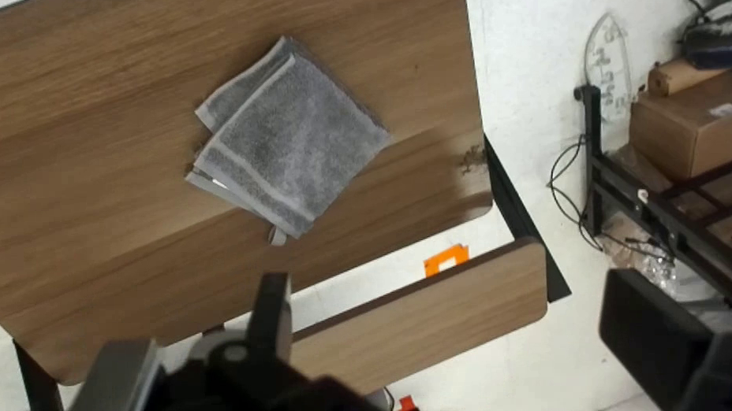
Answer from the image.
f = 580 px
- Point (647, 191) — depth?
- 1.55 meters
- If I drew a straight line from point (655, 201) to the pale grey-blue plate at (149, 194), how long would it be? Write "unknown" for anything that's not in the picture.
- unknown
- Q: distance between point (233, 249) and the worktop at (44, 149)? Write "unknown" for anything that's not in the picture.
- 0.23 meters
- What depth would a depth sensor at the camera report for the folded towel? Write "unknown" for anything that's not in the picture.
- 0.64 meters
